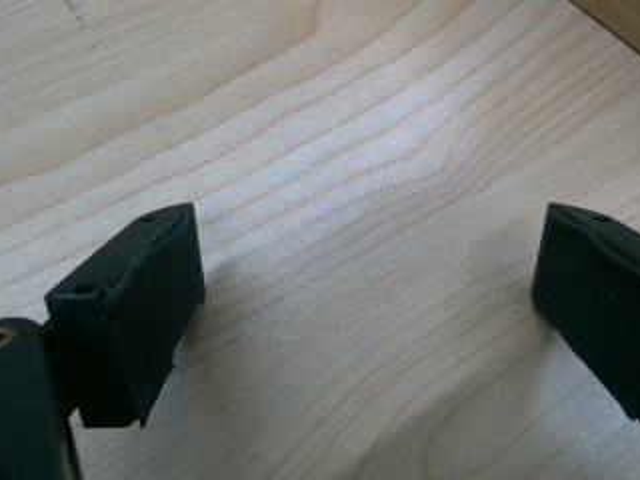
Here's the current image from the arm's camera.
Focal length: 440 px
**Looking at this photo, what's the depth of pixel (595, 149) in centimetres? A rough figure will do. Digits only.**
11

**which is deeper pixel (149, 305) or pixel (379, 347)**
pixel (379, 347)

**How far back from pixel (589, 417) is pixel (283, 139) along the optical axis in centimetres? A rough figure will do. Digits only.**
3

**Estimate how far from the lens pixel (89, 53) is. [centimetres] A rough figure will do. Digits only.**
13

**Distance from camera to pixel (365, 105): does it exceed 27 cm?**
no

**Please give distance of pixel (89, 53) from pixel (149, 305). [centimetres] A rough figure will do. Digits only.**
10

